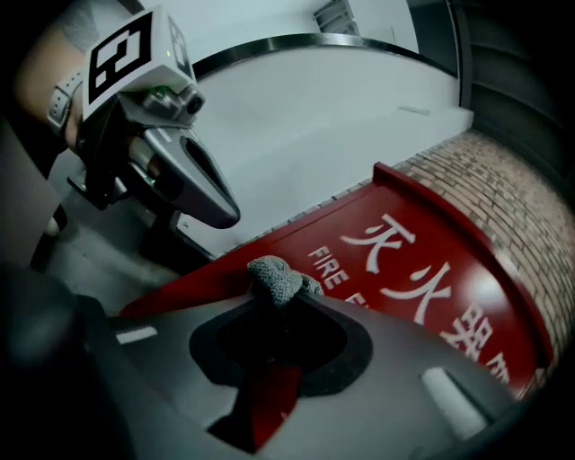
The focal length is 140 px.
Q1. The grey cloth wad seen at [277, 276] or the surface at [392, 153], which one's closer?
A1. the grey cloth wad seen at [277, 276]

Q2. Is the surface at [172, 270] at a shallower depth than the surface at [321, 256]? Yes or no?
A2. no

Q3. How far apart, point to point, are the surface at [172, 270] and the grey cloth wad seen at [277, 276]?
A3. 20.0 inches

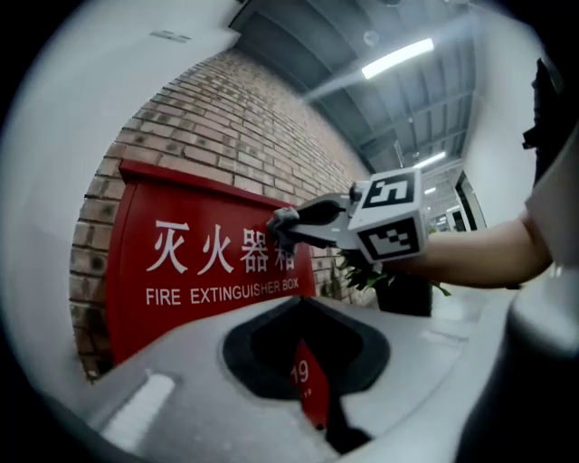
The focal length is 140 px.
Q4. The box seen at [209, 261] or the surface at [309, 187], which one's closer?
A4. the box seen at [209, 261]

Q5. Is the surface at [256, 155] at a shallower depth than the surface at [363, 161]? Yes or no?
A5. yes

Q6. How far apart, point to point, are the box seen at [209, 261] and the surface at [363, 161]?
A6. 133.4 inches

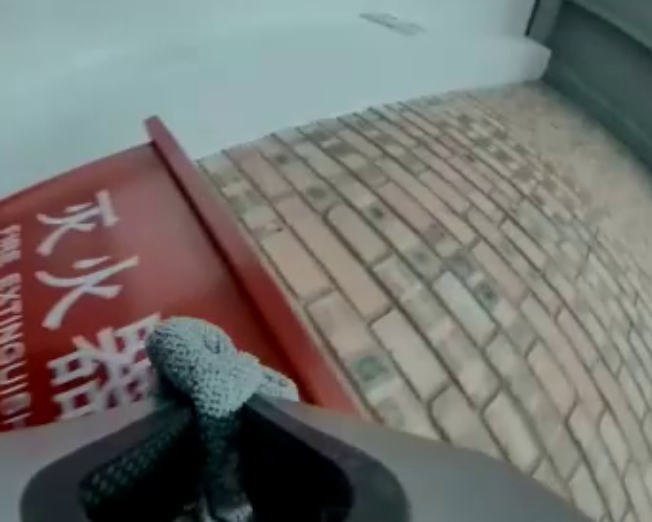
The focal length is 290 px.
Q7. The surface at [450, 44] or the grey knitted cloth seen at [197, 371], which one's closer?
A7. the grey knitted cloth seen at [197, 371]

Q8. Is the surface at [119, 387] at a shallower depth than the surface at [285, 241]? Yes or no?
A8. yes

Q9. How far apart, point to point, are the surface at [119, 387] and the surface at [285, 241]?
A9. 13.4 inches

